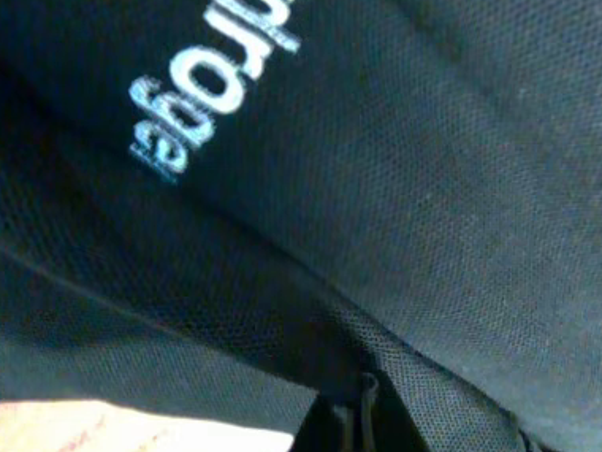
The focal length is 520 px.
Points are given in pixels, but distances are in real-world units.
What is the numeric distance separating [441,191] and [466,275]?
0.060 feet

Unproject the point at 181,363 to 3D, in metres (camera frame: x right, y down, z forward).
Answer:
(-0.027, 0.032, 0.122)

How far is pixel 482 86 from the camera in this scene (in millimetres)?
81

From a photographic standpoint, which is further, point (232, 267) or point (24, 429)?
point (24, 429)

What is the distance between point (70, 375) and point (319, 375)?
0.059 metres

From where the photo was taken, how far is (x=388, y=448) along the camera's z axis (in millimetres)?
65

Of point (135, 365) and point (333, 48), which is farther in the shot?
point (135, 365)

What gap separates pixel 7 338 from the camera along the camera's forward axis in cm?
11.5

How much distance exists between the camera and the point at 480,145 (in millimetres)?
86

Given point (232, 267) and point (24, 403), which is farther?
point (24, 403)

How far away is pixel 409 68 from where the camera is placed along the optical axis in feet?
0.268

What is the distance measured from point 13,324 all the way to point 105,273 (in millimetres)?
37

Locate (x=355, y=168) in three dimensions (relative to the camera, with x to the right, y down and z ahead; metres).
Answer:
(0.010, -0.010, 0.089)

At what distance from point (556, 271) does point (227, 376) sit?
0.077 meters

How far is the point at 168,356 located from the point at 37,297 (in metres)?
0.030

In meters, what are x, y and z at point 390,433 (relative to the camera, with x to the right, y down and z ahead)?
(0.012, 0.028, 0.068)

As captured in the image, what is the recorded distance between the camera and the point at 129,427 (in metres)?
0.137

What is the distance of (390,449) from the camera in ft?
0.211

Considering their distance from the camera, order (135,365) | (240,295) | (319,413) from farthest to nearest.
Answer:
(135,365), (240,295), (319,413)

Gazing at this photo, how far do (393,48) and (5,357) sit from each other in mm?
103

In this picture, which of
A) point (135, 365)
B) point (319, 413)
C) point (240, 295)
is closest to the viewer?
point (319, 413)

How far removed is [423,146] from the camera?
8.7 centimetres

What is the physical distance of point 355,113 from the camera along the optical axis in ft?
0.282
